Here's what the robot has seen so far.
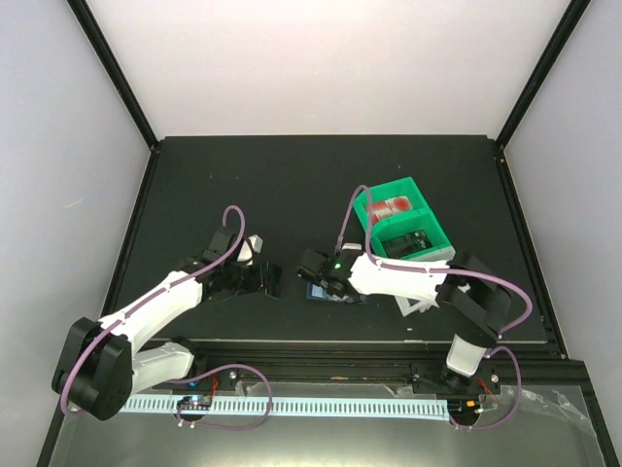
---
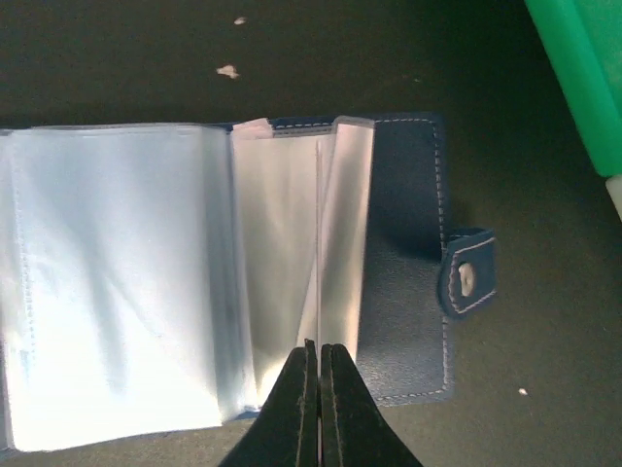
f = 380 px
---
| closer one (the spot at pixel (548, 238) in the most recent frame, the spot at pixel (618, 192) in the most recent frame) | The spot at pixel (618, 192) in the most recent frame. |
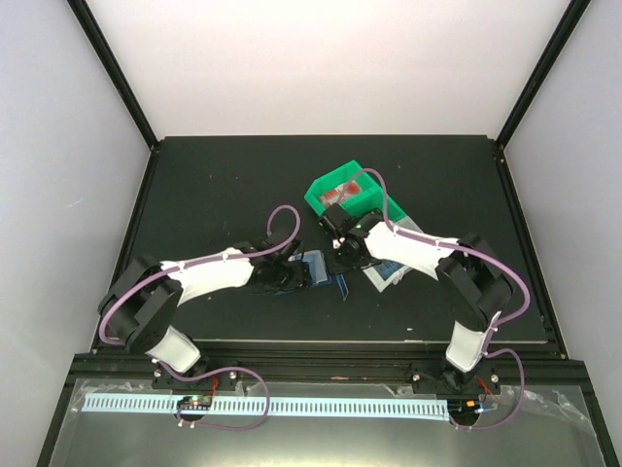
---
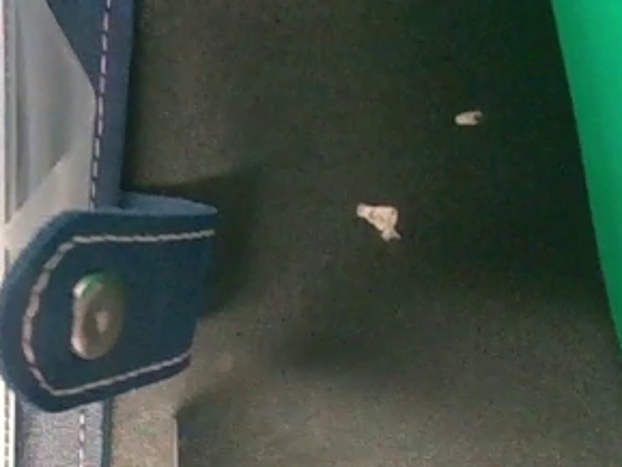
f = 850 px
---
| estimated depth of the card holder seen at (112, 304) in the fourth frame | 9.2 cm. |
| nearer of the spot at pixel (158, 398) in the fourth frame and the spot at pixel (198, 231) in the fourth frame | The spot at pixel (198, 231) in the fourth frame. |
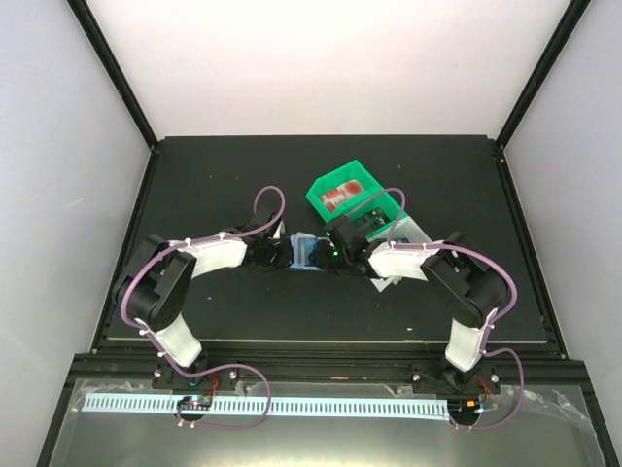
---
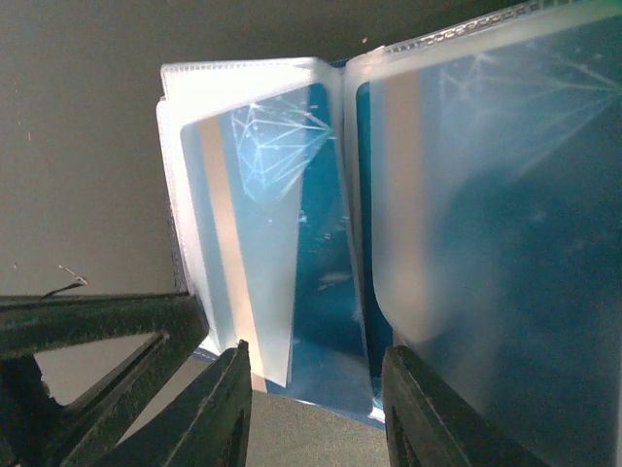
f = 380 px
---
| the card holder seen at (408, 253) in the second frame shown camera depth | 13.1 cm. |
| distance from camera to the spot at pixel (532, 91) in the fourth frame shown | 12.4 cm. |
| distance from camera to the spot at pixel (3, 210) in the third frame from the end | 11.3 cm. |
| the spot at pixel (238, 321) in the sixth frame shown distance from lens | 11.1 cm. |
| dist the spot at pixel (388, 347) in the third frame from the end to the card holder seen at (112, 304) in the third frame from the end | 5.0 cm. |
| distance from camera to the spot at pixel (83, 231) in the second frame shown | 11.4 cm. |
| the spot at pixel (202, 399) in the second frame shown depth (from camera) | 11.8 cm. |
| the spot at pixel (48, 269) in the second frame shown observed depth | 11.3 cm. |
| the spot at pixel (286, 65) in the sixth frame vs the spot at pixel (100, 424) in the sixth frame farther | The spot at pixel (100, 424) in the sixth frame. |
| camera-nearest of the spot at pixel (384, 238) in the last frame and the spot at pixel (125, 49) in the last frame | The spot at pixel (384, 238) in the last frame. |
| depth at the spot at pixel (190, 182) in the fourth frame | 12.5 cm. |
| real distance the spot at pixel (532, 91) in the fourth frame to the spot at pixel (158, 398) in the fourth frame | 7.0 cm. |
